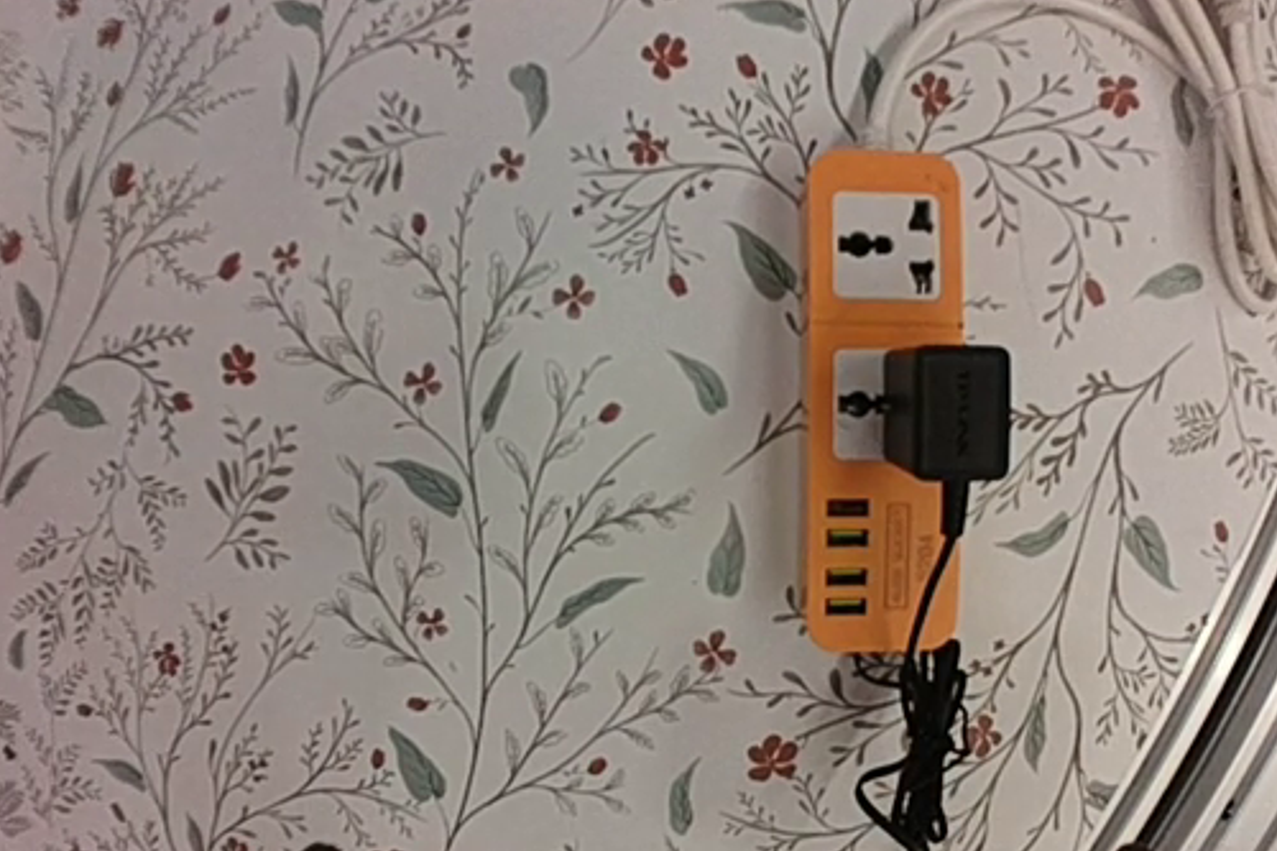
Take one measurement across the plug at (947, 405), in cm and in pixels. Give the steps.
Real span ≈ 3.4 cm
Edge pixels: (947, 346), (947, 481)
Apparent span = 481 - 346 = 135 px
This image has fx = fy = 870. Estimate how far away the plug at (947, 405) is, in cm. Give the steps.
Depth = focal length · real span / apparent span = 870 · 3.4 / 135 = 21.9 cm
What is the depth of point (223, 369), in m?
0.298
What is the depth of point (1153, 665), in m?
0.299
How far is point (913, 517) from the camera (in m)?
0.266
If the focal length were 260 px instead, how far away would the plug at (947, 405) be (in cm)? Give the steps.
Depth = focal length · real span / apparent span = 260 · 3.4 / 135 = 6.5 cm
